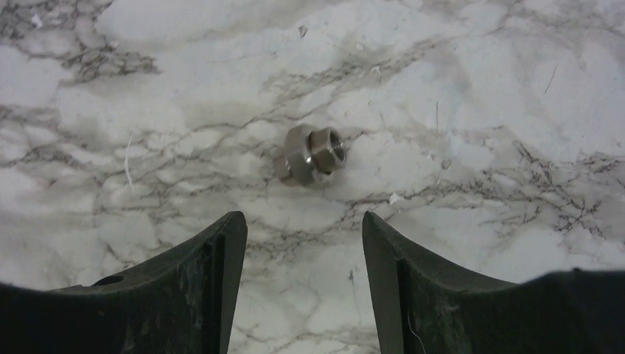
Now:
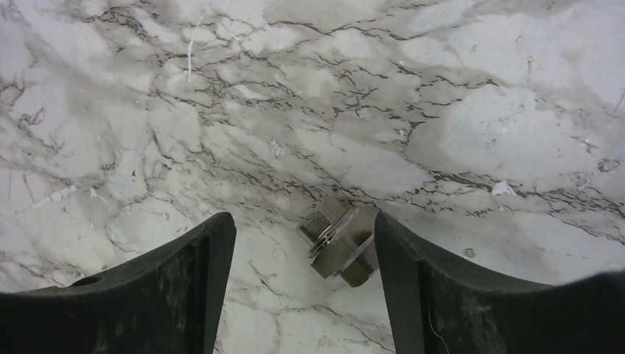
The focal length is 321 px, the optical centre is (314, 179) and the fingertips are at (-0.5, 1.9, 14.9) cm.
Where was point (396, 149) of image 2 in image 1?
[318, 194]
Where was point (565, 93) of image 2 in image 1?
[407, 128]
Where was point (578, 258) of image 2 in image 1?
[454, 226]
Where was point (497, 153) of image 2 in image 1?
[384, 176]
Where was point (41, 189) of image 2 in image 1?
out of view
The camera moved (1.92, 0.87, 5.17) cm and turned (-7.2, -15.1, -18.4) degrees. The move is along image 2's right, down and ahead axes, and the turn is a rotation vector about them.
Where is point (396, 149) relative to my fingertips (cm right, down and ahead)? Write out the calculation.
In image 1: (318, 194)
Lens distortion: small
With the camera's turn undone = (318, 194) rotated by (7.2, 15.1, 18.4) degrees = (405, 168)
Shift in y = 168 - 149 = 19 px
Pixels from centre = 168 - 179 = -11 px
Depth = (focal length · move down - pixels from centre · move ahead) / shift = (321 · 0.87 - (-11) · 5.17) / 19 = (279.27 - (-56.87)) / 19 = 336.14 / 19 = 17.7 cm
Right of the camera = (x - centre x) · depth / focal length = (396 - 314) · 17.7 / 321 = 4.5 cm
Down from the camera = (y - centre y) · depth / focal length = (149 - 179) · 17.7 / 321 = -1.7 cm
Offset = (right, down, depth) - fingertips = (4.5, -1.7, 17.7) - (-0.5, 1.9, 14.9) = (5.0, -3.6, 2.8) cm
Is that point where the fingertips would close? no
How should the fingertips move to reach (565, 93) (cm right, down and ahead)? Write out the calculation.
In image 1: (407, 128)
Lens distortion: small
With the camera's turn undone = (407, 128) rotated by (7.2, 15.1, 18.4) degrees = (532, 129)
Shift in y = 129 - 93 = 36 px
Pixels from centre = 129 - 179 = -50 px
Depth = (focal length · move down - pixels from centre · move ahead) / shift = (321 · 0.87 - (-50) · 5.17) / 36 = (279.27 - (-258.5)) / 36 = 537.77 / 36 = 14.9 cm
Right of the camera ≈ 11.9 cm
Down from the camera ≈ -4.0 cm
Offset = (right, down, depth) - fingertips = (11.9, -4.0, 14.9) - (-0.5, 1.9, 14.9) = (12.4, -5.9, 0.0) cm
Is that point where the fingertips would close? no
